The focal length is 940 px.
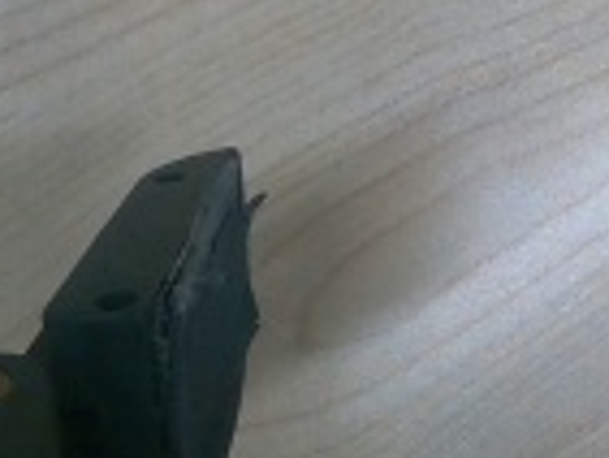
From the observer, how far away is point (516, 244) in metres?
0.136

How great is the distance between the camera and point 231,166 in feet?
0.336

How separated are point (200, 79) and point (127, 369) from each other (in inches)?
2.31

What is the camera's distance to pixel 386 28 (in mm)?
131

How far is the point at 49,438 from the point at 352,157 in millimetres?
71

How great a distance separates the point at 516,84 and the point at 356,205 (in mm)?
30

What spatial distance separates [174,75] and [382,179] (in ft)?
0.103

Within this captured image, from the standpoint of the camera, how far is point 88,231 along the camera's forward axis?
0.410 feet

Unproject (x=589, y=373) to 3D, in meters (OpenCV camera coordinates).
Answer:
(0.044, 0.022, 0.140)

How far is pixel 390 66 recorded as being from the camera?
0.431 feet

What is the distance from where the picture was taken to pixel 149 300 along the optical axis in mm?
78

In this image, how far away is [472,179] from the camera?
0.441 feet

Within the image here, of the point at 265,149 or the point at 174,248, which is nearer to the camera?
the point at 174,248

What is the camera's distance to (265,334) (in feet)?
0.427

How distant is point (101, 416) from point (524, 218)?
78 millimetres

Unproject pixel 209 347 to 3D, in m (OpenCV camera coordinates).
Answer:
(-0.009, 0.011, 0.090)

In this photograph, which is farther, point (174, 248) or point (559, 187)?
point (559, 187)

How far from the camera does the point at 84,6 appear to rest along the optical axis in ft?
0.405

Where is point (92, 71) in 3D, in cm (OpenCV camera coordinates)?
(-2.7, -2.0, 12.4)

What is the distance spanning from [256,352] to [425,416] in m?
0.027

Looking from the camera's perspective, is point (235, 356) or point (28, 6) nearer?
point (235, 356)
